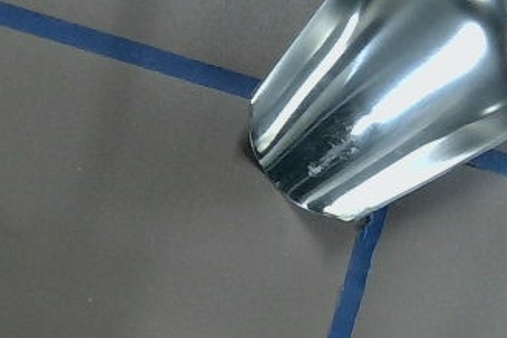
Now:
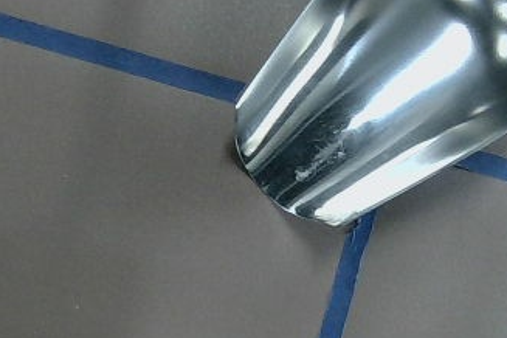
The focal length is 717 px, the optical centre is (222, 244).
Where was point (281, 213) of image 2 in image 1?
[293, 208]
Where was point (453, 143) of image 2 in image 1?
[465, 141]
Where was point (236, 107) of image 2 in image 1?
[251, 103]
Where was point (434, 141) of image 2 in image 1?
[447, 139]
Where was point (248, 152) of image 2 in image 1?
[262, 148]
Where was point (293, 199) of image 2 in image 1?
[306, 194]
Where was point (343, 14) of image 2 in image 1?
[358, 12]
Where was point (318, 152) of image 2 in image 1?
[331, 148]
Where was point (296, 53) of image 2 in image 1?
[311, 50]
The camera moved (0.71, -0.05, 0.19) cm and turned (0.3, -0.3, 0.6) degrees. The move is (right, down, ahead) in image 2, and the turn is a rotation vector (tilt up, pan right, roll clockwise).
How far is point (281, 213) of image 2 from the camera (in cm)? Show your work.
In image 1: (293, 208)
Lens distortion: small
With the camera's turn undone = (293, 208) rotated by (-0.3, 0.3, -0.6) degrees = (296, 211)
Parallax in x = 296 - 281 = 15 px
Pixels from centre = 296 - 222 = 74 px
Depth = (focal length · move right - pixels from centre · move ahead) / parallax = (717 · 0.71 - 74 · 0.19) / 15 = (509.07 - 14.06) / 15 = 495.01 / 15 = 33.0 cm
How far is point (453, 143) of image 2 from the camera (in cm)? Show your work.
In image 1: (465, 141)
Lens distortion: small
With the camera's turn undone = (465, 141) rotated by (-0.3, 0.3, -0.6) degrees = (468, 142)
Parallax in x = 468 - 453 = 15 px
Pixels from centre = 468 - 222 = 246 px
Depth = (focal length · move right - pixels from centre · move ahead) / parallax = (717 · 0.71 - 246 · 0.19) / 15 = (509.07 - 46.74) / 15 = 462.33 / 15 = 30.8 cm
